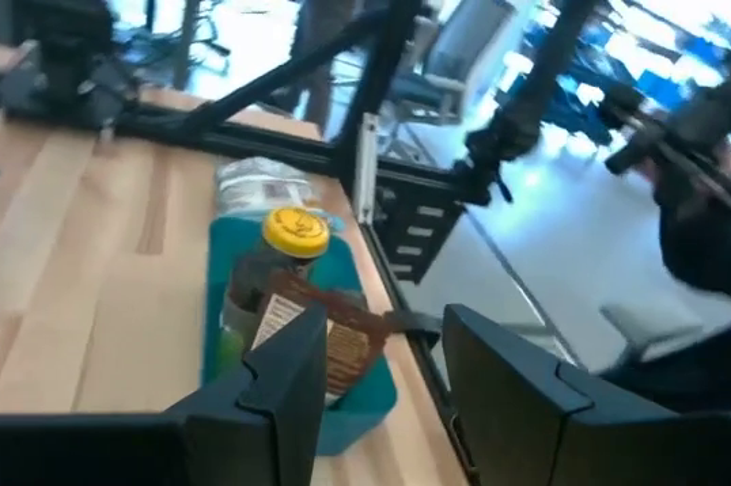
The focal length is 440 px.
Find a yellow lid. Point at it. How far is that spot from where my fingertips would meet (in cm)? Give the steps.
Where the fingertips would meet: at (392, 325), depth ~ 11.0 cm
Yellow lid: at (292, 228), depth ~ 31.8 cm
Forward = object depth - fingertip depth = 31.8 - 11.0 = 20.8 cm
Right of the fingertips ~ -5.3 cm
Down from the fingertips ~ -3.4 cm
Total distance = sqrt(forward**2 + right**2 + down**2) = sqrt(20.8**2 + (-5.3)**2 + (-3.4)**2) = 21.7 cm
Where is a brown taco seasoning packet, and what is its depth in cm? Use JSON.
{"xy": [359, 330], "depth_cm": 26.3}
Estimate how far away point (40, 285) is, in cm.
34.0
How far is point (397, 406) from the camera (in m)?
0.368
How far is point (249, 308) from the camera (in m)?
0.274
